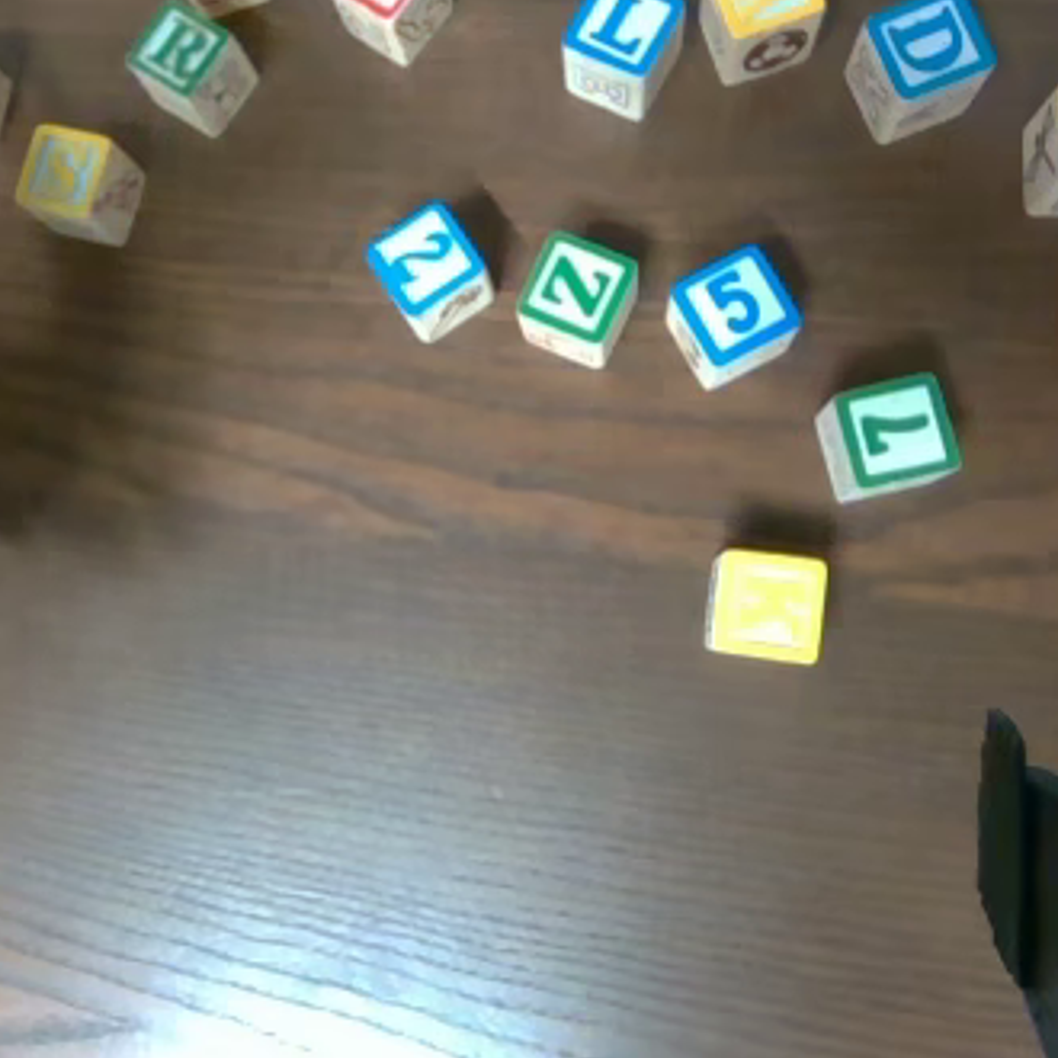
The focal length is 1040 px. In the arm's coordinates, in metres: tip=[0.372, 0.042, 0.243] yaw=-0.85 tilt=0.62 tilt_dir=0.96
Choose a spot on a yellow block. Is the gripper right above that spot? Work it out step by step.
Yellow block: pixel (764, 581)
Where the gripper would land: (553, 742)
Offset right in the image ≈ 0.064 m
Offset up in the image ≈ 0.049 m
Image right, in the arm's axes = (cos(yaw), sin(yaw)) = (cos(-0.85), sin(-0.85)) = (0.660, -0.751)
Image up, in the arm's axes = (-sin(yaw), cos(yaw)) = (0.751, 0.660)
Move = offset right × image right + offset up × image up = 0.064 × (0.660, -0.751) + 0.049 × (0.751, 0.660) = (0.079, -0.016) m
Target = tip + move = (0.372, 0.042) + (0.079, -0.016) = (0.451, 0.026) m
Length of the move = √(0.079² + (-0.016)²) = 0.081 m
Lined up (within 0.02 m)? 0.081 ≥ 0.02, so no
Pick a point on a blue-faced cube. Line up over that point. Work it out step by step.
Blue-faced cube: pixel (620, 46)
Where the gripper would land: (553, 742)
Offset right in the image ≈ 0.026 m
Offset up in the image ≈ 0.221 m
Image right, in the arm's axes = (cos(yaw), sin(yaw)) = (cos(-0.85), sin(-0.85)) = (0.660, -0.751)
Image up, in the arm's axes = (-sin(yaw), cos(yaw)) = (0.751, 0.660)
Move = offset right × image right + offset up × image up = 0.026 × (0.660, -0.751) + 0.221 × (0.751, 0.660) = (0.183, 0.126) m
Target = tip + move = (0.372, 0.042) + (0.183, 0.126) = (0.555, 0.168) m
Length of the move = √(0.183² + 0.126²) = 0.222 m
Already lined up (within 0.02 m)? 0.222 ≥ 0.02, so no
